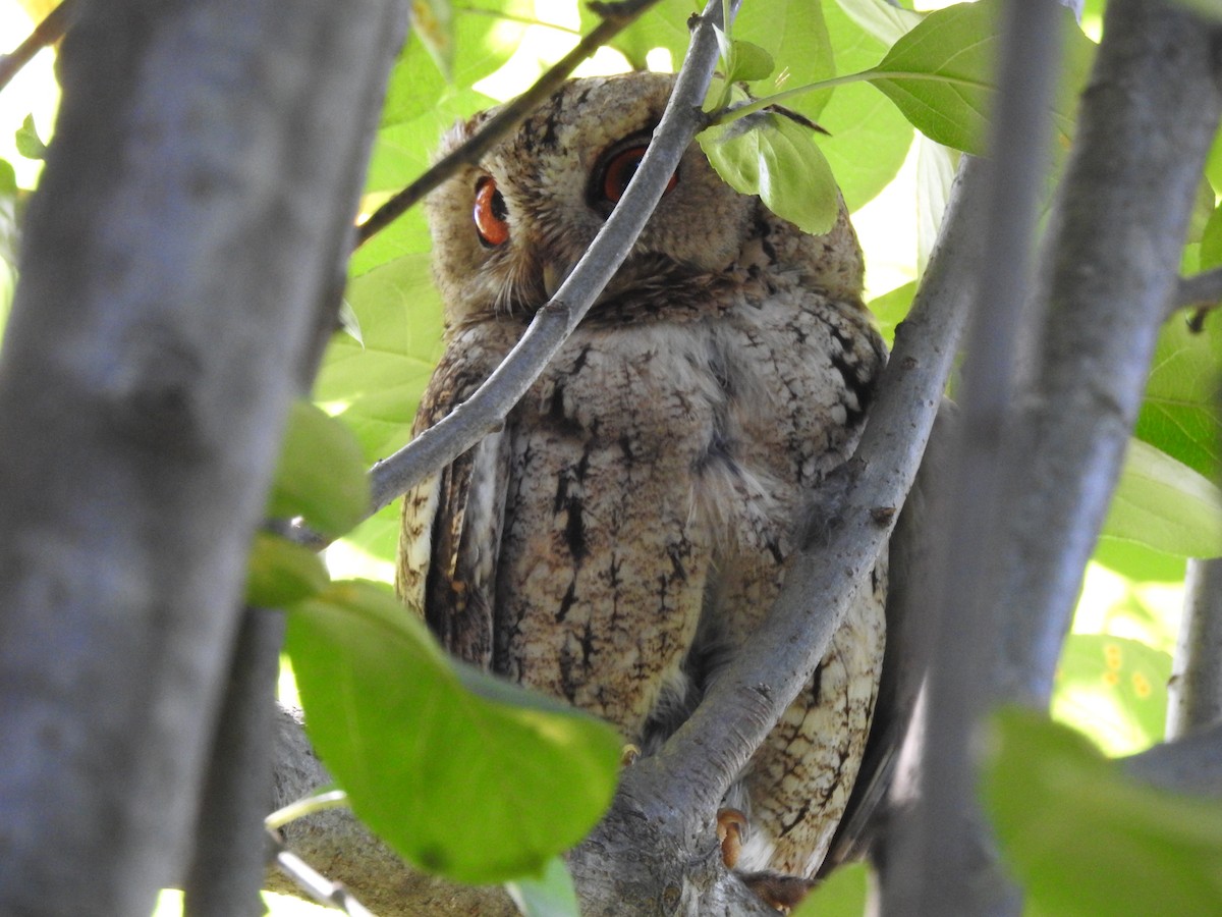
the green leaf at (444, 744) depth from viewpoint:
41 centimeters
